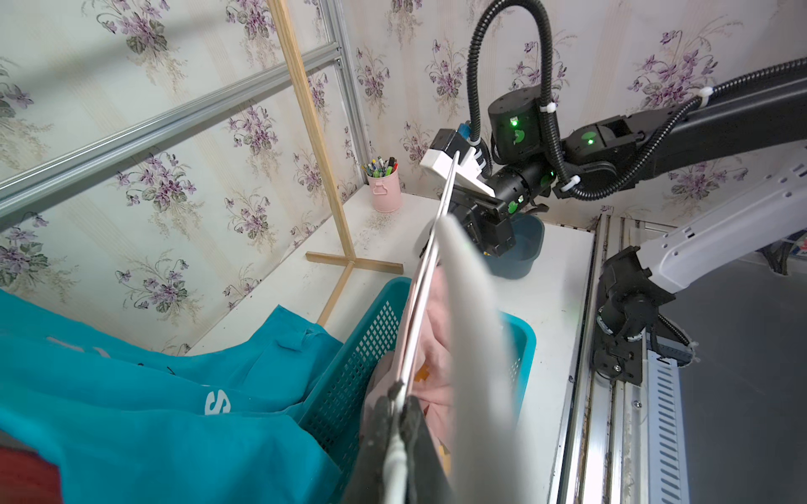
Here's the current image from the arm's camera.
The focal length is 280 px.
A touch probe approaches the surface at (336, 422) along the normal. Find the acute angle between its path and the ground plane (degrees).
13

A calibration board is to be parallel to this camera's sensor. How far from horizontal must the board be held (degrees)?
47

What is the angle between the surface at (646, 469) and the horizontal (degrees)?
0

